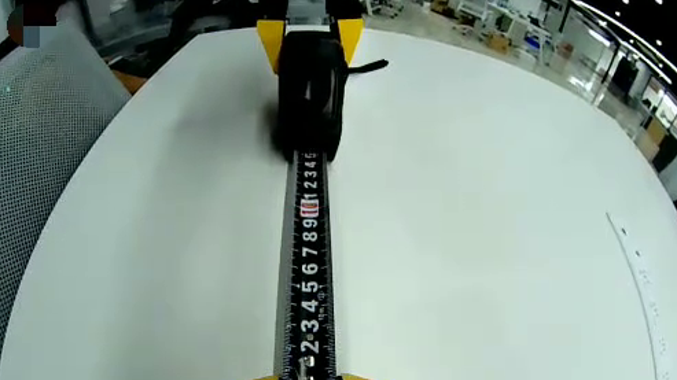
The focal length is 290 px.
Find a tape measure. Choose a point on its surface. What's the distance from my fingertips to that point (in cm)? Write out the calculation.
Where the fingertips would meet: at (321, 367), depth ≈ 12.5 cm
Tape measure: at (309, 324), depth ≈ 12.9 cm
Forward = object depth - fingertip depth = 12.9 - 12.5 = 0.4 cm
Right of the fingertips ≈ -0.5 cm
Down from the fingertips ≈ -2.1 cm
Total distance = √(forward² + right² + down²) = √(0.4² + (-0.5)² + (-2.1)²) = 2.2 cm
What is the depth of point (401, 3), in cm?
317.2
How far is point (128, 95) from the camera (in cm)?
29.1
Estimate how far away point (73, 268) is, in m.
0.149
